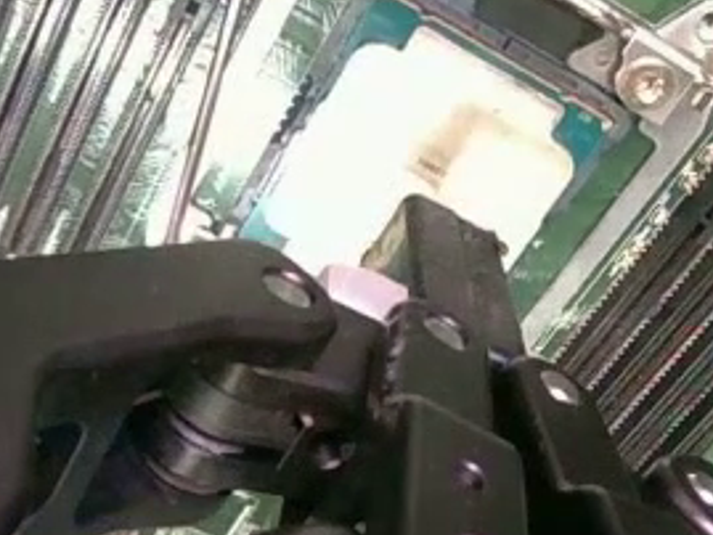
The spot at pixel (189,213) is at a depth of 0.20m.
The distance from the camera to the spot at pixel (67,70) is 0.18m.
Taking depth into account, the spot at pixel (542,176) and the spot at pixel (208,250) are 0.09m apart.
The spot at pixel (542,176) lies at roughly 0.18m from the camera.
